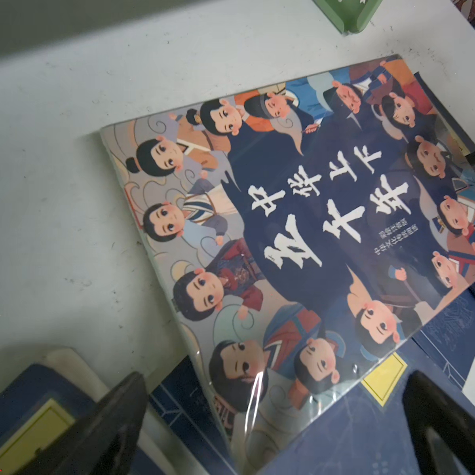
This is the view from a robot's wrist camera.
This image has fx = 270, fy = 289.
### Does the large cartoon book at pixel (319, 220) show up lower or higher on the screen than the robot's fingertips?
higher

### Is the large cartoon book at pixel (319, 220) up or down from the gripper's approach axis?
up

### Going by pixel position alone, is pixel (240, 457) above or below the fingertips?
below

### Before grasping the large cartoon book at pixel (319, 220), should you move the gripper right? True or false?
true

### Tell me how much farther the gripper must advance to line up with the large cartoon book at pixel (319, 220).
8.3 cm

